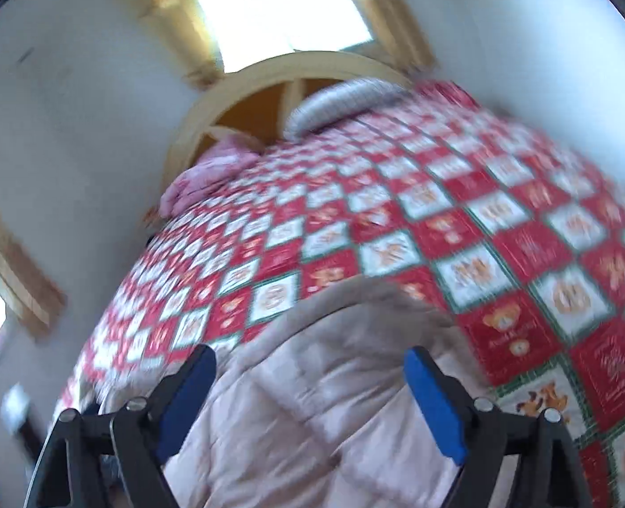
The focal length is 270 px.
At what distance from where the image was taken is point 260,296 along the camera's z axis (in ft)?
1.417

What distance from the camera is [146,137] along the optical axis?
1.531 meters

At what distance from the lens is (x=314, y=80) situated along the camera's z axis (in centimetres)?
136.6

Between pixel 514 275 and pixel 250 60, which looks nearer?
pixel 514 275

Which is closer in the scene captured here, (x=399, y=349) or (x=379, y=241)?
(x=399, y=349)

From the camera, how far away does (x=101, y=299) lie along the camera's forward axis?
140.6 centimetres

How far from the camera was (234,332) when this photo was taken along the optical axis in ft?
1.273

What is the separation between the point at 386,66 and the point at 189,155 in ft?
4.476

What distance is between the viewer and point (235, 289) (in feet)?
1.566

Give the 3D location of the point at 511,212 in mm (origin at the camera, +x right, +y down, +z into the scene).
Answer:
(294, -67, 321)

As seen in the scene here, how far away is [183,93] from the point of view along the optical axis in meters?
1.402

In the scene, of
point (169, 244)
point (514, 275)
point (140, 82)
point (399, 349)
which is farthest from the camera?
point (140, 82)

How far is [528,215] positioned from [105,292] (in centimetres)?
210.9

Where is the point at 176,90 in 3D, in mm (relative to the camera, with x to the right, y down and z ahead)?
(-874, -1088, 1385)

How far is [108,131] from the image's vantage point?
56.74 inches

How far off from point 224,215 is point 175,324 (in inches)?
18.11

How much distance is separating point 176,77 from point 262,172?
1.079 metres
